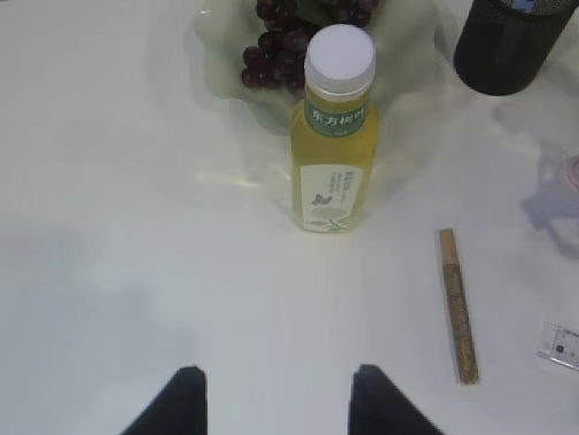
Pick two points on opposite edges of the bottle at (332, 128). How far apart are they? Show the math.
True size: about 5.8 cm
Edges: (291, 128), (378, 128)
Apparent size = 378 - 291 = 87 px
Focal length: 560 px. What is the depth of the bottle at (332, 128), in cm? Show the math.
Distance from the camera = focal length * true size / apparent size = 560 * 5.8 / 87 = 37.3 cm
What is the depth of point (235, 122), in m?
0.542
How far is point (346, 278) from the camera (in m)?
0.481
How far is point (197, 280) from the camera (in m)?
0.489
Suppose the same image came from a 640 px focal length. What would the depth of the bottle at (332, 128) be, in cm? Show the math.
Distance from the camera = focal length * true size / apparent size = 640 * 5.8 / 87 = 42.7 cm
